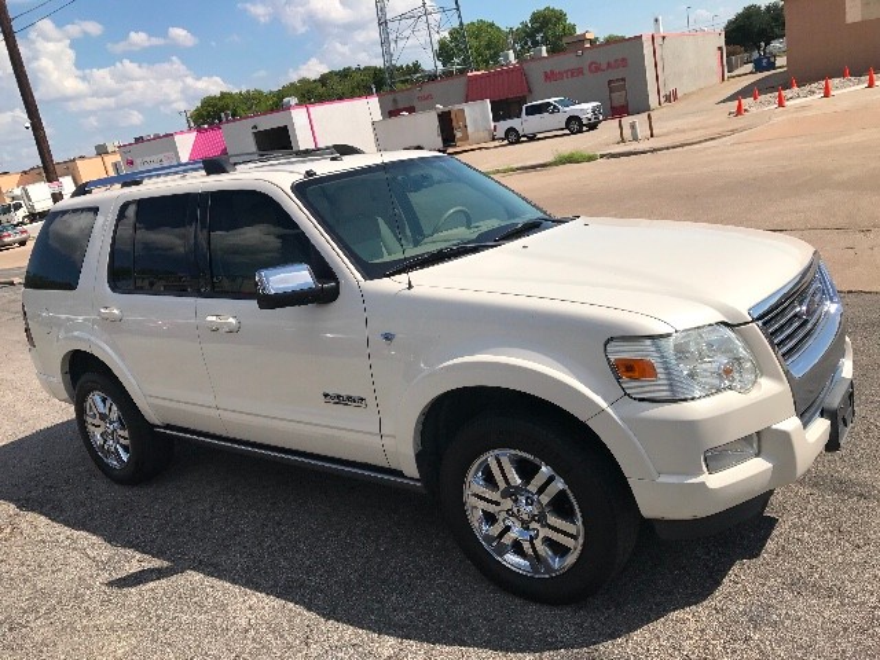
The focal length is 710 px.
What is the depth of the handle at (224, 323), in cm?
330.3
